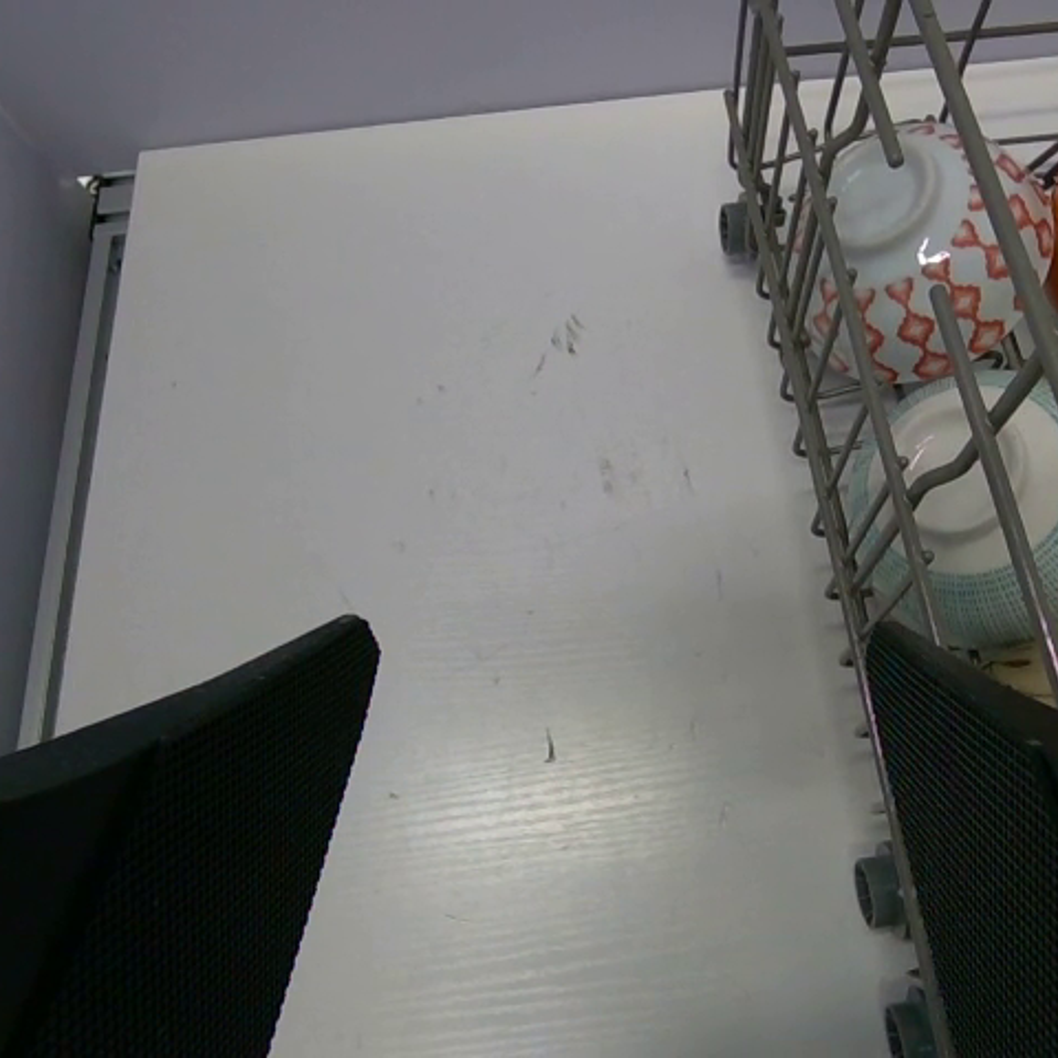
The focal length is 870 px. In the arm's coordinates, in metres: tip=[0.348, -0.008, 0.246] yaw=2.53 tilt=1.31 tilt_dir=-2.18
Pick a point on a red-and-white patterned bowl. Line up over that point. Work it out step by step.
Red-and-white patterned bowl: pixel (911, 221)
Going straight down, the gripper lands at: (645, 811)
Error right in the picture ≈ 0.102 m
Error up in the picture ≈ 0.203 m
Picture right, in the arm's axes = (cos(yaw), sin(yaw)) = (cos(2.53), sin(2.53)) = (-0.819, 0.574)
Picture up, in the arm's axes = (-sin(yaw), cos(yaw)) = (-0.574, -0.819)
Move = error right · picture right + error up · picture up = 0.102 · (-0.819, 0.574) + 0.203 · (-0.574, -0.819) = (-0.200, -0.108) m
Goal = tip + move = (0.348, -0.008) + (-0.200, -0.108) = (0.148, -0.116) m
Distance to move = √((-0.200)² + (-0.108)²) = 0.227 m
Lined up to begin with (within 0.02 m)? 0.227 ≥ 0.02, so no
